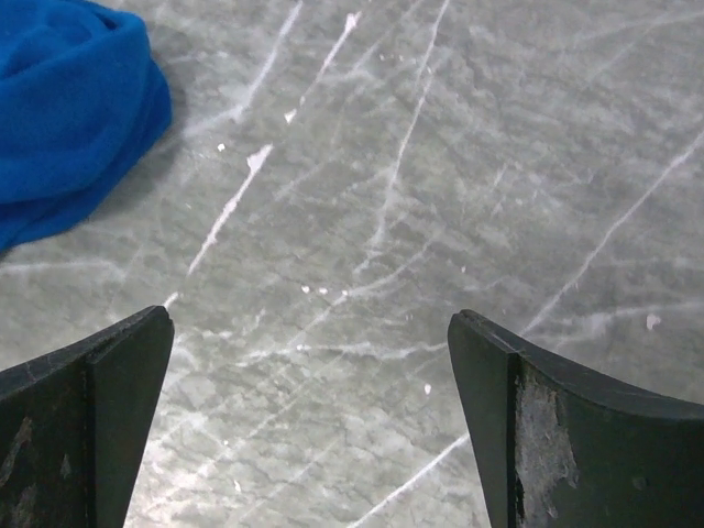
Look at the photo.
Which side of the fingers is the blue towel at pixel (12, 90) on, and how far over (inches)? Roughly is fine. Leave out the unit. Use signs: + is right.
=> -7
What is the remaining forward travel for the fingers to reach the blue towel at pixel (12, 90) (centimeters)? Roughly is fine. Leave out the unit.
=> 17
